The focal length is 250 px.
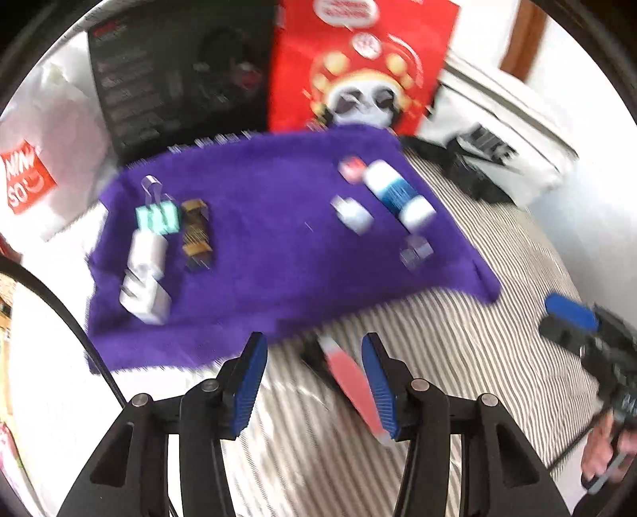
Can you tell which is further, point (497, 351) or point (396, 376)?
point (497, 351)

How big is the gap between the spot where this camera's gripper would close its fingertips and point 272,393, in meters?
0.062

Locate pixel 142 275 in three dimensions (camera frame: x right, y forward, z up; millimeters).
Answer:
(-134, 157, 0)

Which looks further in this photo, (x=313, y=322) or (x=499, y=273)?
(x=499, y=273)

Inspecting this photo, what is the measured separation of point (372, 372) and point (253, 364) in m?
0.049

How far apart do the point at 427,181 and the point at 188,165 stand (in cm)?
30.4

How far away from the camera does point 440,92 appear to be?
24.6cm

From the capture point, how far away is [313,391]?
0.526 ft

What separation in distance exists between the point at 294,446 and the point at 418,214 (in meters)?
0.215

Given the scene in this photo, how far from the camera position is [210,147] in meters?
0.218

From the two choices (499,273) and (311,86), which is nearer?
(311,86)

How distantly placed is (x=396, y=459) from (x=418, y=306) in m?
0.132

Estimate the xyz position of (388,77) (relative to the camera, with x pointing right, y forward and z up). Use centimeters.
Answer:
(9.2, 21.5, 24.4)

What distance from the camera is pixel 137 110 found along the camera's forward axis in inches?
6.63

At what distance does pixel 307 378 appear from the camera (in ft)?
0.541

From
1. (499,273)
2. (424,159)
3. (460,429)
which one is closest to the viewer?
(460,429)

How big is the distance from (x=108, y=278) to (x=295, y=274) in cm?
16.6

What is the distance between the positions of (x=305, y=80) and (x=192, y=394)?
0.290m

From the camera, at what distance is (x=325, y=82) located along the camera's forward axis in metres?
0.210

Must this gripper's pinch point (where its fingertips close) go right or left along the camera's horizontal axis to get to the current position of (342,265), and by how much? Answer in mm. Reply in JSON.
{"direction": "right", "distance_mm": 25}

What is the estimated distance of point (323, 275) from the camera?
0.656 feet

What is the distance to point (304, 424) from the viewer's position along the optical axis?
5.84 inches

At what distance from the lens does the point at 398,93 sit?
0.787 ft

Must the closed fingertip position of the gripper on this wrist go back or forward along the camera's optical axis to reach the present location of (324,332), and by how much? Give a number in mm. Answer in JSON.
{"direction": "forward", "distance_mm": 50}

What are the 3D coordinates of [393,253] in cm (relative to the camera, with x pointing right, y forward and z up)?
(7.4, 21.9, 2.0)

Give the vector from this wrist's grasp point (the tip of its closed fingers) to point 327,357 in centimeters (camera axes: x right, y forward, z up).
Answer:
(1.0, 3.7, -2.4)

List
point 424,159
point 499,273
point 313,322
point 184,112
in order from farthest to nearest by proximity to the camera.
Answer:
1. point 424,159
2. point 499,273
3. point 184,112
4. point 313,322
